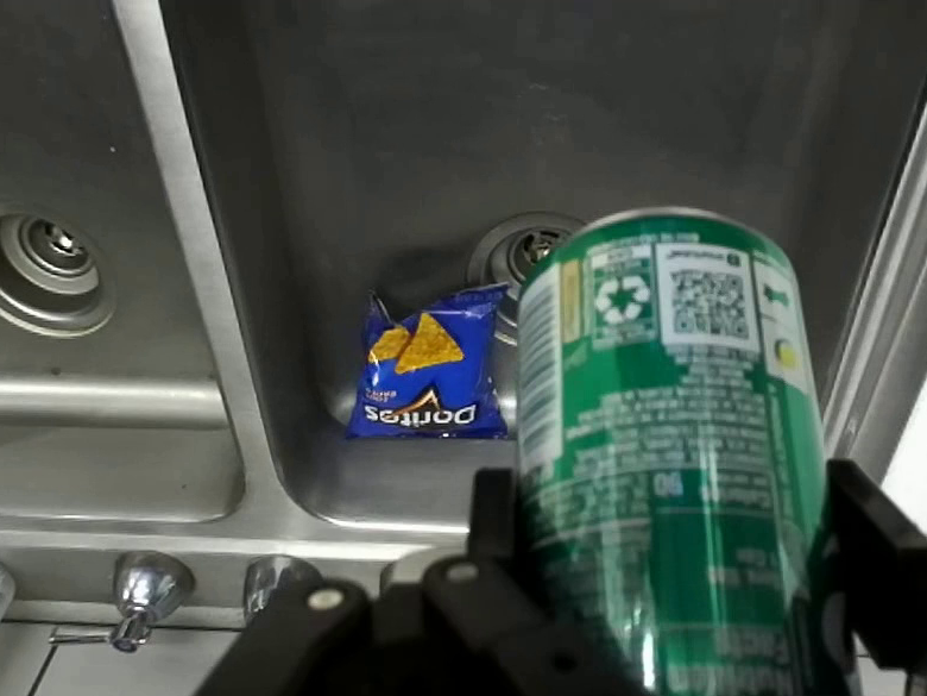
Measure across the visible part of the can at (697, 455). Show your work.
True size ≈ 5.2 cm
Opposite edges: (519, 459), (823, 453)
Size in the image = √((823 - 519)² + (459 - 453)²) = 304 px
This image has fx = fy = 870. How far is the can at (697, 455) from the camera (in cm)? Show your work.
Depth = focal length × true size / size in the image = 870 × 5.2 / 304 = 14.9 cm
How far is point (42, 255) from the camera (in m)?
0.625
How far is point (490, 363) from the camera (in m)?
0.615
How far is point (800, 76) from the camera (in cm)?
50.2
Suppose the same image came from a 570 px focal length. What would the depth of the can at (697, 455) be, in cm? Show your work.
Depth = focal length × true size / size in the image = 570 × 5.2 / 304 = 9.8 cm
